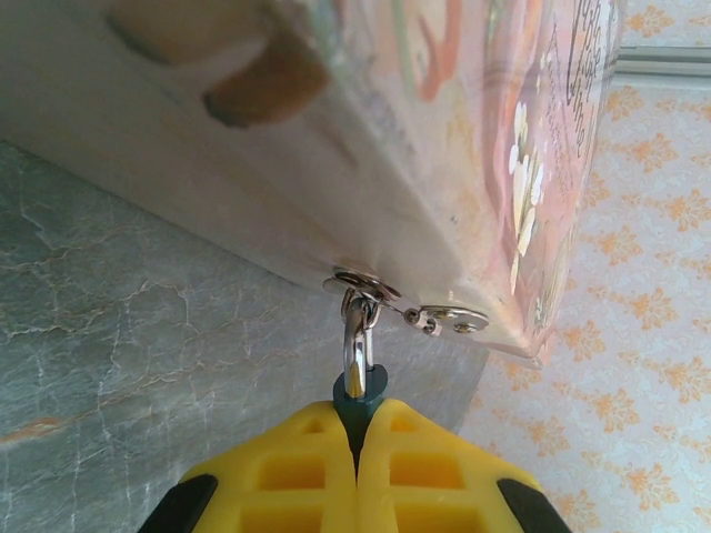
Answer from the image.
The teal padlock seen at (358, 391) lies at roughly 9 cm from the camera.
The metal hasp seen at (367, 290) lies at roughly 9 cm from the camera.
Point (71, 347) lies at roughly 13 cm from the camera.
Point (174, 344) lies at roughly 16 cm from the camera.
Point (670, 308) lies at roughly 57 cm from the camera.
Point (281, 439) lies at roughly 8 cm from the camera.
